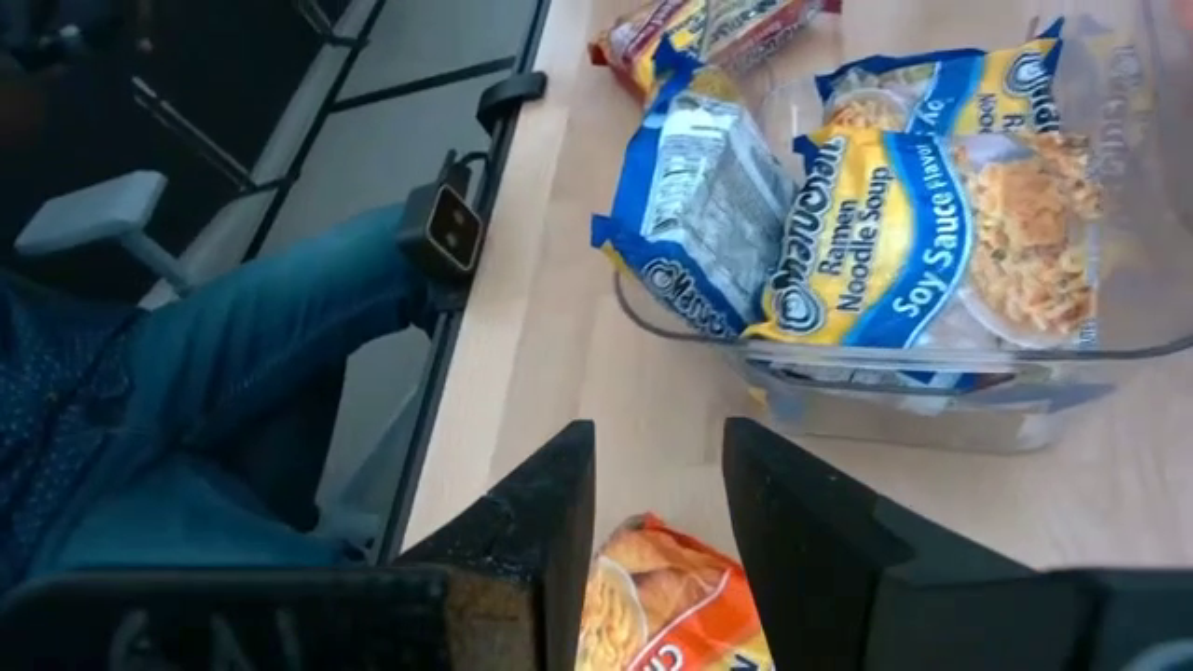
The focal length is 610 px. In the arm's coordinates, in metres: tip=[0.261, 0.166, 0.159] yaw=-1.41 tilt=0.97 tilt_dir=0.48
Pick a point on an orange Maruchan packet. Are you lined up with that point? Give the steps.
Orange Maruchan packet: pixel (668, 621)
Going straight down, the gripper lands at: (801, 584)
Error right in the picture ≈ -0.042 m
Error up in the picture ≈ -0.015 m
Picture right, in the arm's axes = (cos(yaw), sin(yaw)) = (cos(-1.41), sin(-1.41)) = (0.160, -0.987)
Picture up, in the arm's axes = (-sin(yaw), cos(yaw)) = (0.987, 0.160)
Move = error right × picture right + error up × picture up = -0.042 × (0.160, -0.987) + (-0.015) × (0.987, 0.160) = (-0.022, 0.039) m
New position = tip + move = (0.261, 0.166) + (-0.022, 0.039) = (0.239, 0.205) m
Distance to move = √((-0.022)² + 0.039²) = 0.045 m
Lined up (within 0.02 m)? 0.045 ≥ 0.02, so no
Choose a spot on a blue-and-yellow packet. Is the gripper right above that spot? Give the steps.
Blue-and-yellow packet: pixel (959, 92)
Going straight down, the gripper lands at: (801, 584)
Error right in the picture ≈ 0.111 m
Error up in the picture ≈ 0.206 m
Picture right, in the arm's axes = (cos(yaw), sin(yaw)) = (cos(-1.41), sin(-1.41)) = (0.160, -0.987)
Picture up, in the arm's axes = (-sin(yaw), cos(yaw)) = (0.987, 0.160)
Move = error right × picture right + error up × picture up = 0.111 × (0.160, -0.987) + 0.206 × (0.987, 0.160) = (0.221, -0.077) m
New position = tip + move = (0.261, 0.166) + (0.221, -0.077) = (0.482, 0.089) m
Distance to move = √(0.221² + (-0.077)²) = 0.234 m
Lined up (within 0.02 m)? 0.234 ≥ 0.02, so no
